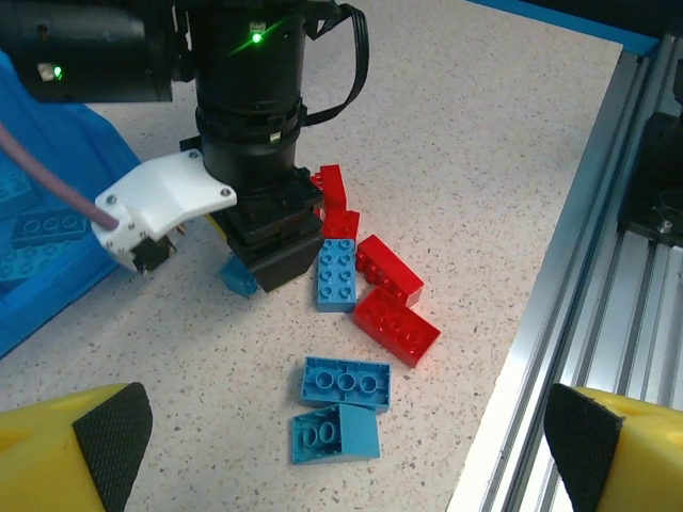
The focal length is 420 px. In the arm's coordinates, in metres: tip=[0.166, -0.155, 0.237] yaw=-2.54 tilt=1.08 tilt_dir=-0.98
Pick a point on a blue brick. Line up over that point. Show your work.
Blue brick: at (339, 432)
Going straight down, the gripper lands at: (340, 497)
Gap right in the picture: about -0.001 m
Gap up in the picture: about 0.036 m
Picture right, in the arm's axes = (cos(yaw), sin(yaw)) = (cos(-2.54), sin(-2.54)) = (-0.824, -0.566)
Picture up, in the arm's axes = (-sin(yaw), cos(yaw)) = (0.566, -0.824)
Move = gap right * picture right + gap up * picture up = -0.001 * (-0.824, -0.566) + 0.036 * (0.566, -0.824) = (0.021, -0.029) m
New position = tip + move = (0.166, -0.155) + (0.021, -0.029) = (0.187, -0.184) m
Distance to move = sqrt(0.021^2 + (-0.029)^2) = 0.036 m
Lined up already (within 0.02 m)? 0.036 >= 0.02, so no
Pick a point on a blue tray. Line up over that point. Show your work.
Blue tray: at (41, 255)
Going straight down, the gripper lands at: (340, 497)
Gap right in the picture: about -0.264 m
Gap up in the picture: about 0.176 m
Picture right, in the arm's axes = (cos(yaw), sin(yaw)) = (cos(-2.54), sin(-2.54)) = (-0.824, -0.566)
Picture up, in the arm's axes = (-sin(yaw), cos(yaw)) = (0.566, -0.824)
Move = gap right * picture right + gap up * picture up = -0.264 * (-0.824, -0.566) + 0.176 * (0.566, -0.824) = (0.317, 0.004) m
New position = tip + move = (0.166, -0.155) + (0.317, 0.004) = (0.483, -0.151) m
Distance to move = sqrt(0.317^2 + 0.004^2) = 0.317 m
Lined up already (within 0.02 m)? 0.317 >= 0.02, so no
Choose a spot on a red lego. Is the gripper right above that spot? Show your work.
Red lego: at (390, 322)
Going straight down, the gripper lands at: (340, 497)
Gap right in the picture: about 0.037 m
Gap up in the picture: about 0.119 m
Picture right, in the arm's axes = (cos(yaw), sin(yaw)) = (cos(-2.54), sin(-2.54)) = (-0.824, -0.566)
Picture up, in the arm's axes = (-sin(yaw), cos(yaw)) = (0.566, -0.824)
Move = gap right * picture right + gap up * picture up = 0.037 * (-0.824, -0.566) + 0.119 * (0.566, -0.824) = (0.037, -0.119) m
New position = tip + move = (0.166, -0.155) + (0.037, -0.119) = (0.203, -0.274) m
Distance to move = sqrt(0.037^2 + (-0.119)^2) = 0.125 m
Lined up (within 0.02 m)? 0.125 >= 0.02, so no
